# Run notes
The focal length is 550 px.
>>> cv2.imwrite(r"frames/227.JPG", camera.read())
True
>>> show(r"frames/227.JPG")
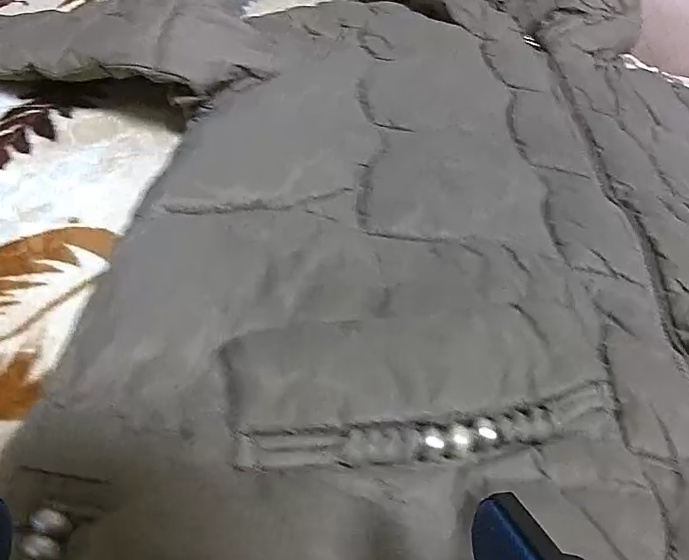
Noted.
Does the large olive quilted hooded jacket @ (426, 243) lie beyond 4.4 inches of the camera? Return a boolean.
true
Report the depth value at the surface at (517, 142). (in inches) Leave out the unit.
12.7
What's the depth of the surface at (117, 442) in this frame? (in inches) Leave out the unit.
6.1
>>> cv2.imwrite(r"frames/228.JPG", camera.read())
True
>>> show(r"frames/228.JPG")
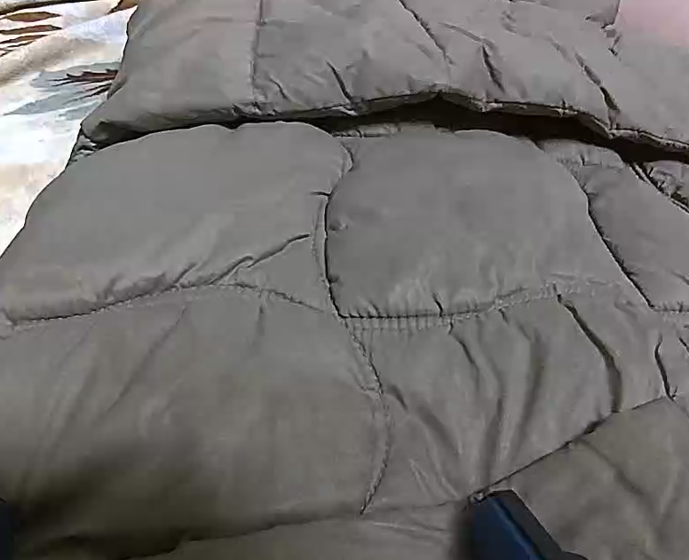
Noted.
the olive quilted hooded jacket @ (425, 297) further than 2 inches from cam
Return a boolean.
true
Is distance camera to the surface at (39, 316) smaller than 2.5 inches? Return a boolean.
false
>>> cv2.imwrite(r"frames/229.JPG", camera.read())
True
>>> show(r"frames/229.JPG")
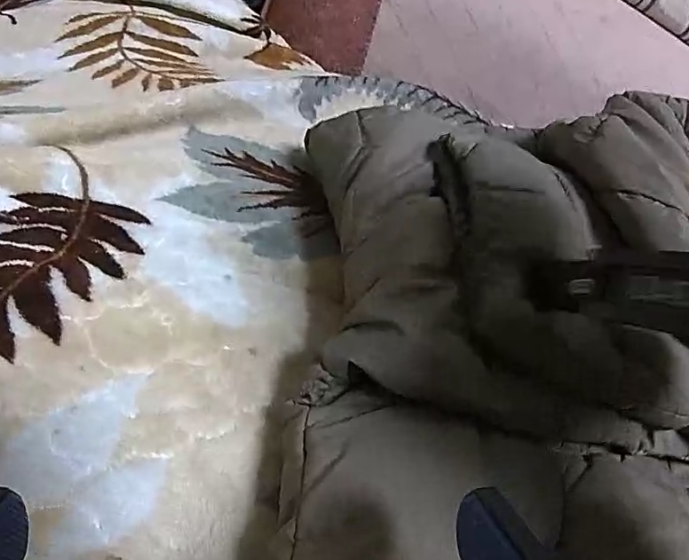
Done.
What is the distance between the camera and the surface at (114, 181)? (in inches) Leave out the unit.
9.4
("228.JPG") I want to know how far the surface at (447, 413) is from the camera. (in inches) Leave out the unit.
4.4
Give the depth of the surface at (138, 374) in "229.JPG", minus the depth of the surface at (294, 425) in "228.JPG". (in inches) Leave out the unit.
2.9
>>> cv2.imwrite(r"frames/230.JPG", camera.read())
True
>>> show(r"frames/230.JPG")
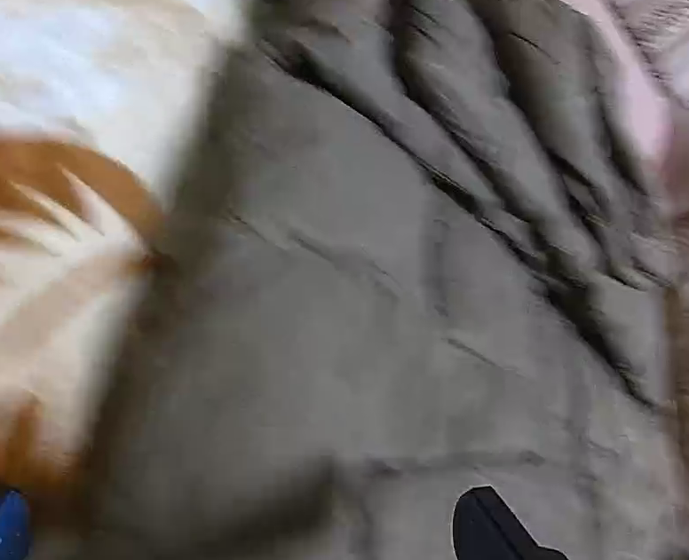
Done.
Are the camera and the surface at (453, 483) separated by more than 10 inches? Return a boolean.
false
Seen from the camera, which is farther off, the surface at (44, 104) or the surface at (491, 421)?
surface at (491, 421)
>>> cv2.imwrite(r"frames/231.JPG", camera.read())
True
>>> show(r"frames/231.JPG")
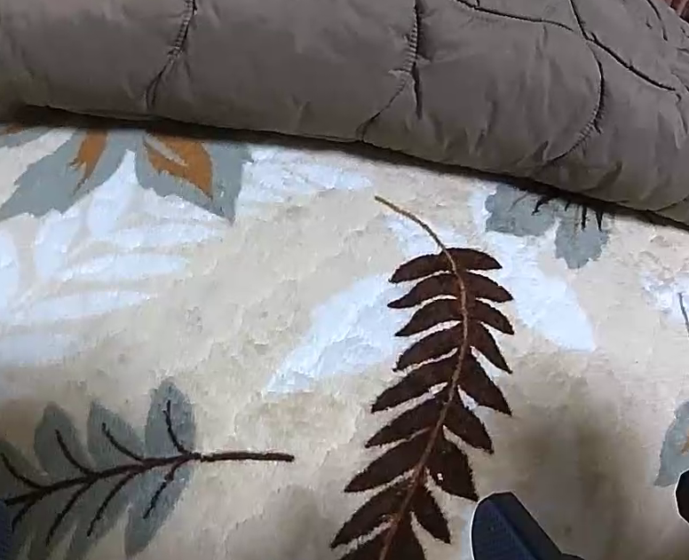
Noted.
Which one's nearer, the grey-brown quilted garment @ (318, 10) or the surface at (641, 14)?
grey-brown quilted garment @ (318, 10)
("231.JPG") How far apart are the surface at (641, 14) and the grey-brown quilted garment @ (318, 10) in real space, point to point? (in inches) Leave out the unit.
10.8
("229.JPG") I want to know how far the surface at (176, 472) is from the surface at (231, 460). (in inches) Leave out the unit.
0.8
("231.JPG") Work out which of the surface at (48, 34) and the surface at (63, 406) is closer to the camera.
surface at (63, 406)
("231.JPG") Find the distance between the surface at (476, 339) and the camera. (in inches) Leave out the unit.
8.9
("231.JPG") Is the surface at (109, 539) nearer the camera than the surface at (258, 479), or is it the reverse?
surface at (109, 539)
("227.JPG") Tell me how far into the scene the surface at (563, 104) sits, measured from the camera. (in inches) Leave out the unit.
14.8
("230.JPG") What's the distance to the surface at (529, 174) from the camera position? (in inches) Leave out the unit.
11.6
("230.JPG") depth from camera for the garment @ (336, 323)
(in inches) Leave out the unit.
6.3
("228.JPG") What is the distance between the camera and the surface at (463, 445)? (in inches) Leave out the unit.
4.1
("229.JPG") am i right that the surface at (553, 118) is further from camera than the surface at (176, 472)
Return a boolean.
true
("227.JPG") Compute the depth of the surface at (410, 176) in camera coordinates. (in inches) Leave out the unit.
10.5
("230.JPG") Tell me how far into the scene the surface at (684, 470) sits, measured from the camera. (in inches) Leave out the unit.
26.1
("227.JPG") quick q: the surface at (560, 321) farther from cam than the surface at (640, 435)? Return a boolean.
true
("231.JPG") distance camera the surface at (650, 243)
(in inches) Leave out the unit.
12.2
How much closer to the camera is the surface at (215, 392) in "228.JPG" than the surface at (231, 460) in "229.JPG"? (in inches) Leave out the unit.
2.6
